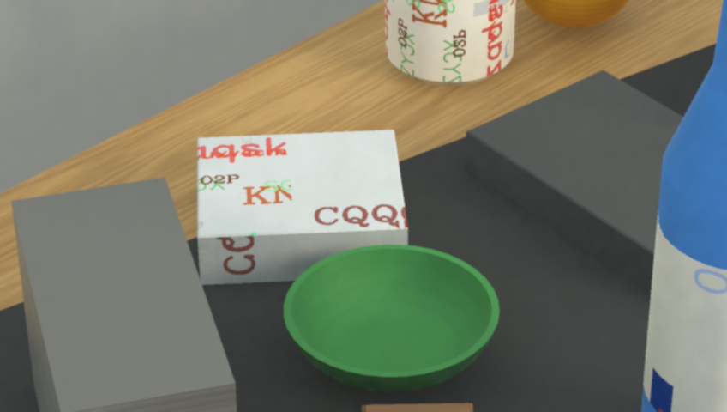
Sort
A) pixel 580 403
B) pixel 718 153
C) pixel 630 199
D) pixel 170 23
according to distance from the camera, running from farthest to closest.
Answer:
pixel 170 23
pixel 630 199
pixel 580 403
pixel 718 153

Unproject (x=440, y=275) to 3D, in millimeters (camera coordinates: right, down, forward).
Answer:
(32, 29, 901)

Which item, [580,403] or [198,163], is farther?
[198,163]

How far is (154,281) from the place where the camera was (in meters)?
0.778

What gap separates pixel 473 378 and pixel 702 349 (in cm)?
13.5

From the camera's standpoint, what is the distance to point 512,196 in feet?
3.191

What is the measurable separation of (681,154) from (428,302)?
0.632 feet

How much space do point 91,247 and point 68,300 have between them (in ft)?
0.106

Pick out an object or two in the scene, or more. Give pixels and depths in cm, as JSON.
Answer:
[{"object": "bowl", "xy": [391, 317], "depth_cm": 89.9}]

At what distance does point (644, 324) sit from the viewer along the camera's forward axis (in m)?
0.901

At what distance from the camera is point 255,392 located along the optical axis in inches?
34.11

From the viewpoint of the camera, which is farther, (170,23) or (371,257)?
(170,23)

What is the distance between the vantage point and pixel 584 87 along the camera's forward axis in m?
1.012

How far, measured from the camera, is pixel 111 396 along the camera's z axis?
72.5cm

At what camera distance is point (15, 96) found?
122.9 cm

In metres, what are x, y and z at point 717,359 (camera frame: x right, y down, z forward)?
(0.124, 0.054, 0.761)

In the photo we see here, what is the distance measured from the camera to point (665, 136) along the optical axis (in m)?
0.977

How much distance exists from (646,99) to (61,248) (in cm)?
32.6
